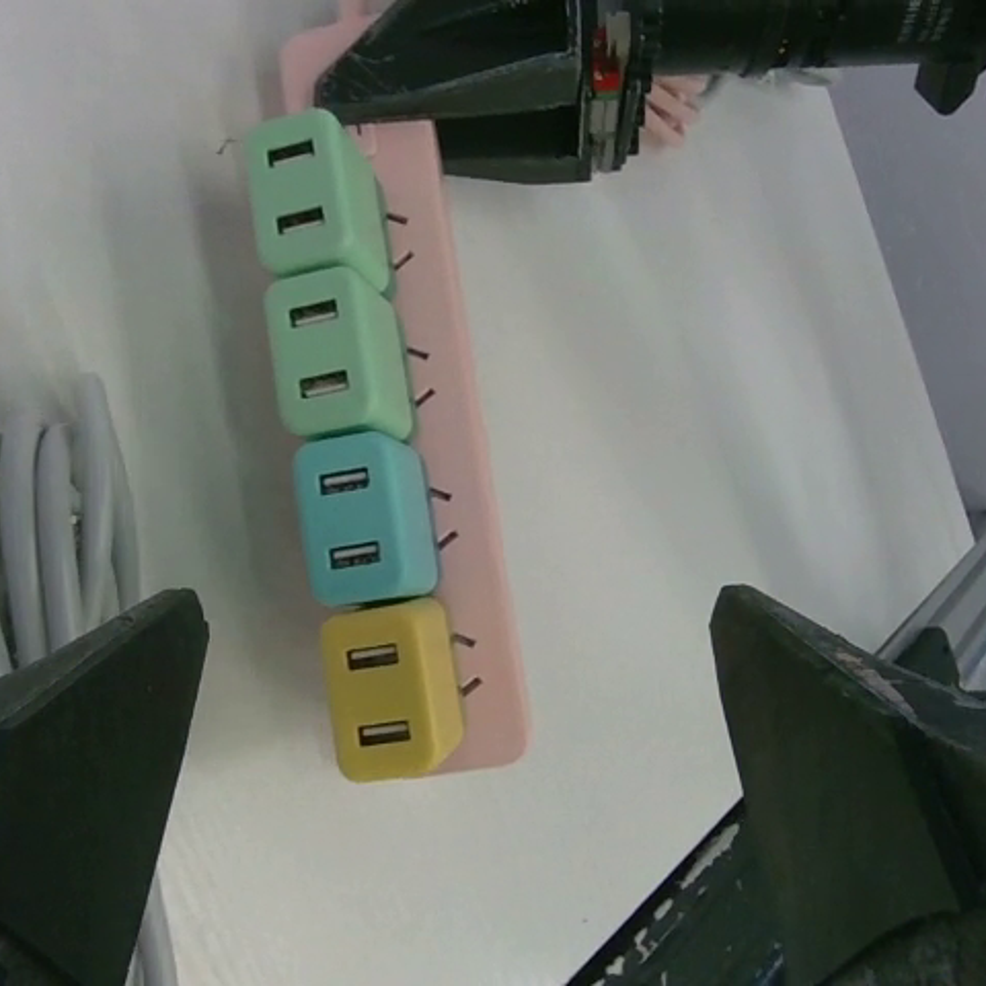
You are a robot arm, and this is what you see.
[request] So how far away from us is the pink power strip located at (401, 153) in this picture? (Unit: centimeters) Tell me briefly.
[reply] Roughly 25 centimeters.
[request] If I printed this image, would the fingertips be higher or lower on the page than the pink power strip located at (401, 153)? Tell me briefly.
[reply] In the image, the fingertips appear lower than the pink power strip located at (401, 153).
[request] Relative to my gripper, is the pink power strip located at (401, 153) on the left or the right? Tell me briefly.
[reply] Left, that's it.
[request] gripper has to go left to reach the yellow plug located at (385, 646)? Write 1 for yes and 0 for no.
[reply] 1
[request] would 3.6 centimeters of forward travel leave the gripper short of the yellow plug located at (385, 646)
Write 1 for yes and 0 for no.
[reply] 0
